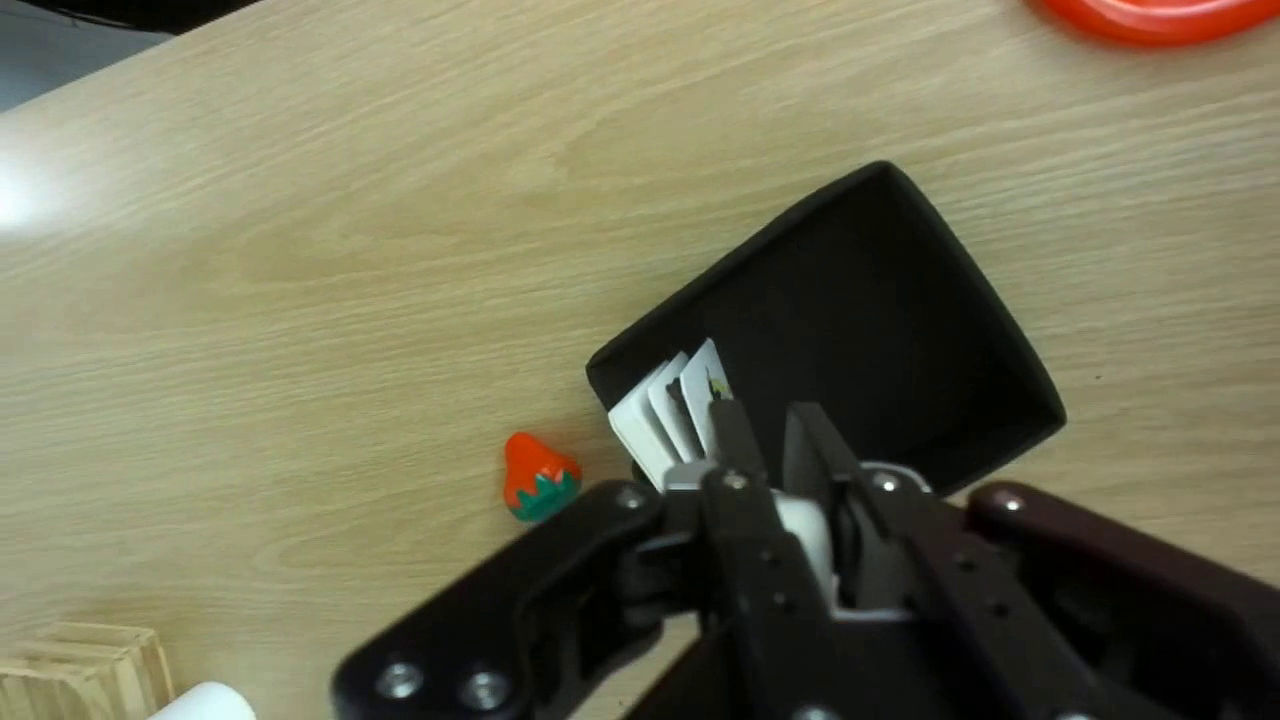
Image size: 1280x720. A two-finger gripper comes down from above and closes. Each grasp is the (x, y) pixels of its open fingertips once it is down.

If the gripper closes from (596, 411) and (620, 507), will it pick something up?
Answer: No

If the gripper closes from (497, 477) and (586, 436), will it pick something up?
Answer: Yes

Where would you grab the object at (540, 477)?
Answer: [[503, 419], [580, 501]]

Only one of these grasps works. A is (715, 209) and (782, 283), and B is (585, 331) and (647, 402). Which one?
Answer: A

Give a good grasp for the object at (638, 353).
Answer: [[725, 191], [805, 277]]

